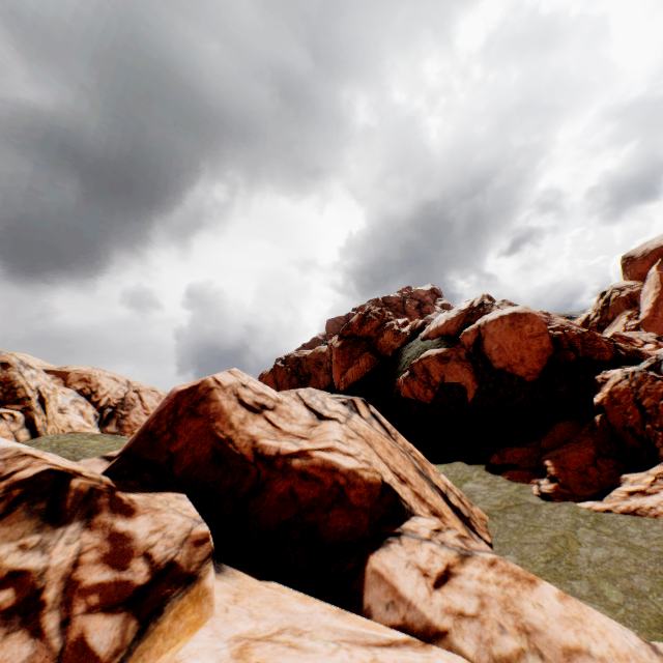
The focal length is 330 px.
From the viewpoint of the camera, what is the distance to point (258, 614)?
4570 mm

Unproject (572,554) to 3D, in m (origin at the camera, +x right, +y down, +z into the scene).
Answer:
(8.19, 7.59, 11.27)

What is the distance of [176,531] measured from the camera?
19.0 ft

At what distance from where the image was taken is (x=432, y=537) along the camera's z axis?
782 cm

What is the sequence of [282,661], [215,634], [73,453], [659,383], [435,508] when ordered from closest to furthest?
[282,661]
[215,634]
[435,508]
[659,383]
[73,453]

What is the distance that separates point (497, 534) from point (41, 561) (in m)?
14.6

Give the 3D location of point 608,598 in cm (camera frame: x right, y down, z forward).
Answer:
(778, 749, 931)

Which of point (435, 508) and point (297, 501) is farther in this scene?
point (435, 508)

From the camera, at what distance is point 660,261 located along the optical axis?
41406 mm

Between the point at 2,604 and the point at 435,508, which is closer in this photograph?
the point at 2,604

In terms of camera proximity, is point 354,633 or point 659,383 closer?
point 354,633

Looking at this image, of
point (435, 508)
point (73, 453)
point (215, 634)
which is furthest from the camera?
point (73, 453)

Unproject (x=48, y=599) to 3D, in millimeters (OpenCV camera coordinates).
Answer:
(-3976, 3758, 4652)

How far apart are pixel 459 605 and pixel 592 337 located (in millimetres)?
22451

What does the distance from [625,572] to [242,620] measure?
39.6ft

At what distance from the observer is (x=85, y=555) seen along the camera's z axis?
523 cm

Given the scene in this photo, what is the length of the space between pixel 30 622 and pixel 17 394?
49.8m

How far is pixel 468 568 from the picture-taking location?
695cm

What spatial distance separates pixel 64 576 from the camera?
493 cm

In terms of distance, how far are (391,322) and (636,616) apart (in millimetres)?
35713

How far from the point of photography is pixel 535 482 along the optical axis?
53.7ft

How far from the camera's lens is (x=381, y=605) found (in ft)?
20.8

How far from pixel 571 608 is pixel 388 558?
3.33 meters
